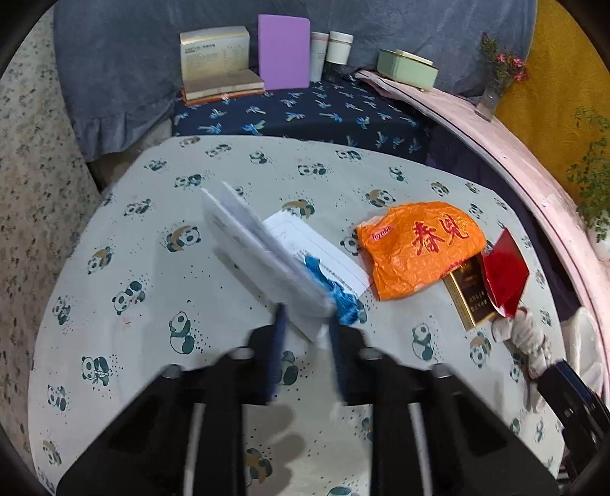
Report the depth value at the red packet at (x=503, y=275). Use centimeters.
The camera is 17.8 cm from the red packet at (x=503, y=275).
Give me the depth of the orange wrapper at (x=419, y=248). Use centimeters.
18.4 cm from the camera.
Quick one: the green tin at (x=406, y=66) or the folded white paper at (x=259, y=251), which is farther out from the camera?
My answer is the green tin.
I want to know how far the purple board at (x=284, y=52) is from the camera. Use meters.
Approximately 0.480 m.
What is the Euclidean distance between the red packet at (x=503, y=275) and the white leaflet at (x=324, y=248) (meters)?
It's about 0.192 m.
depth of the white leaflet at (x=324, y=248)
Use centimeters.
Roughly 20.9 cm from the viewpoint.
